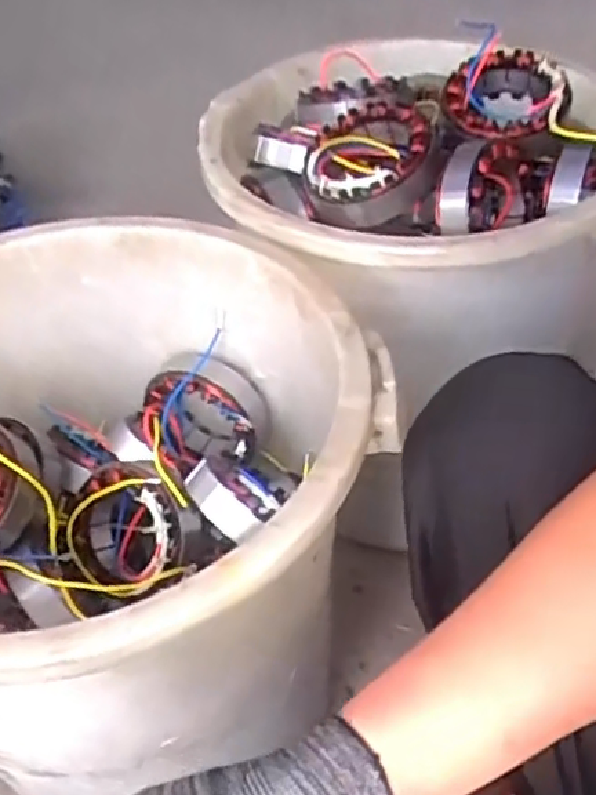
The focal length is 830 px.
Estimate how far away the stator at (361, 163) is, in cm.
72.1
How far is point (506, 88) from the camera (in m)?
0.74
